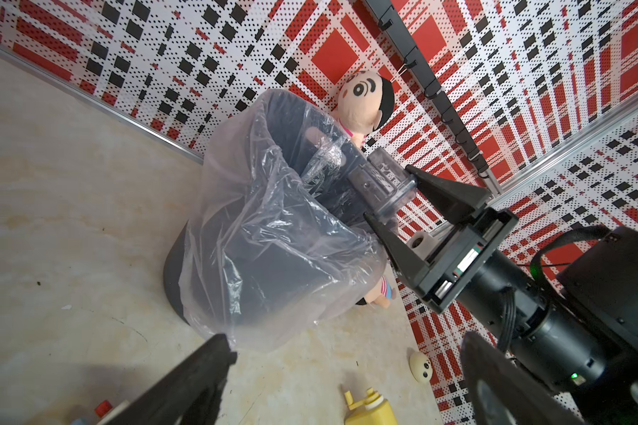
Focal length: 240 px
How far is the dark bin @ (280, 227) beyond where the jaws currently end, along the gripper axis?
about 10.5 cm
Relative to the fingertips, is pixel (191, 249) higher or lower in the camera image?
higher
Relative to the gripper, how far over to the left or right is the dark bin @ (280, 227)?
left: 5.1 cm
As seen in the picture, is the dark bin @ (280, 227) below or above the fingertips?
above
